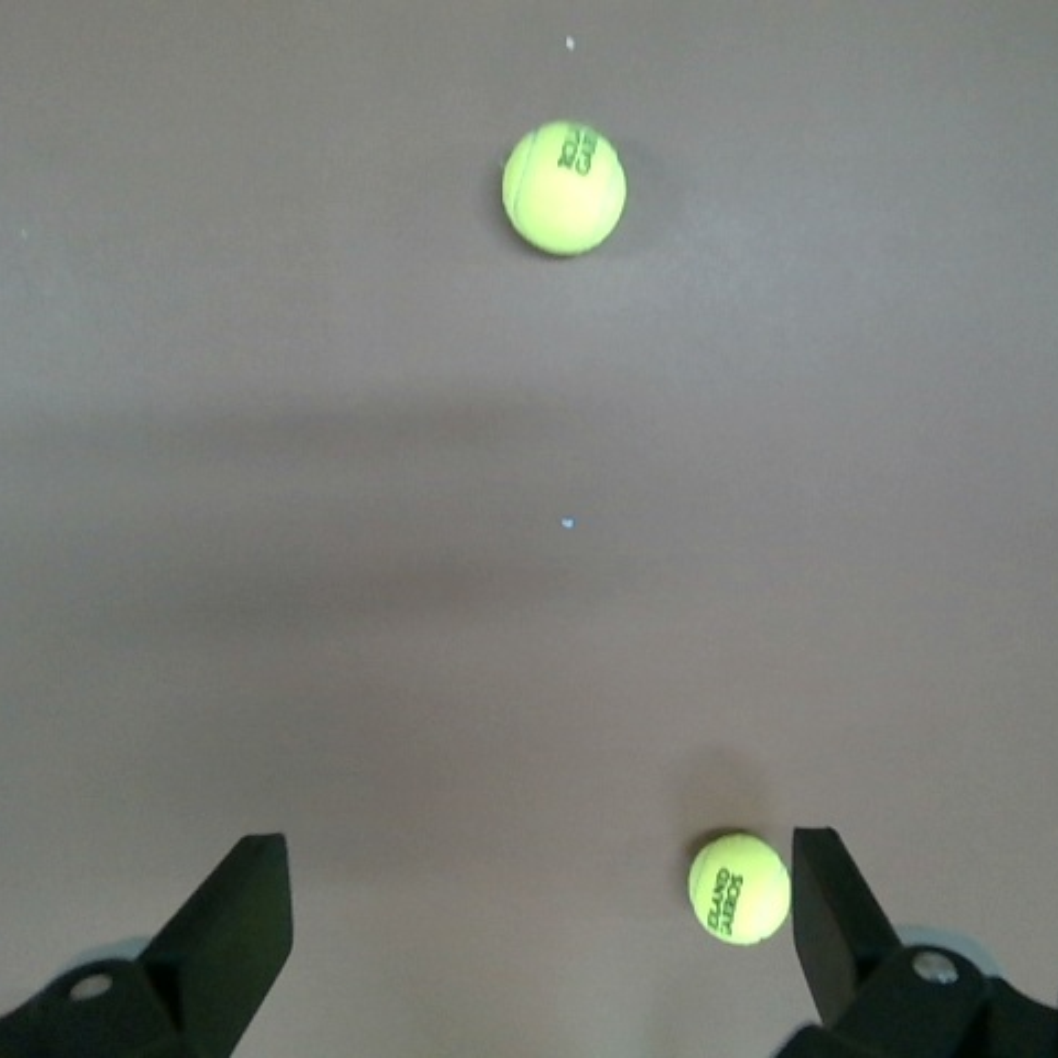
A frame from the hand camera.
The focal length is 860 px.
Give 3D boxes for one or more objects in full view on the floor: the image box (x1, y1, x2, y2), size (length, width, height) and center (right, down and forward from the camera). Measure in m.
1. yellow tennis ball: [503, 121, 626, 256], [0.064, 0.063, 0.059], [0.020, -0.189, 0.479] m

